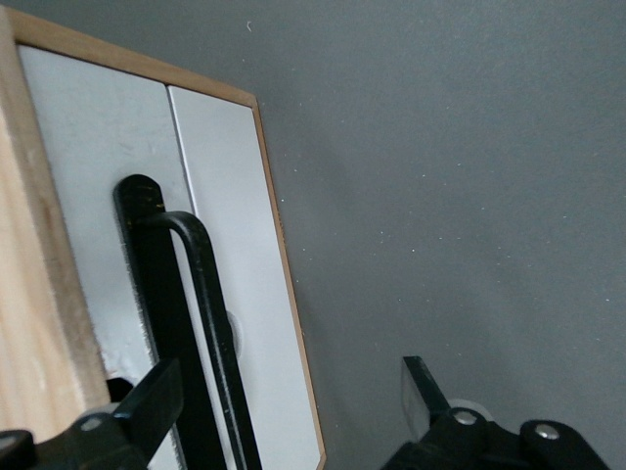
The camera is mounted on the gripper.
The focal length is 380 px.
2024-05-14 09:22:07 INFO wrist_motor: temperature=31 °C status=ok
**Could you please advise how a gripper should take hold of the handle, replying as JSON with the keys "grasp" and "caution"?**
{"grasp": "close the fingers around the raised bar", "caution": "avoid knocking the wooden edge nearby"}

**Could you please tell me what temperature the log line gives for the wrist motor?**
The log line gives a wrist motor temperature of 31 °C.

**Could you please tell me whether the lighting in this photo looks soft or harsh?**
Soft and fairly dim

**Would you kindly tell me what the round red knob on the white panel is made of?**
It's a long black handle, not a red knob.

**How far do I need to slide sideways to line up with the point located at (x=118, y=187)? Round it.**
3 inches left

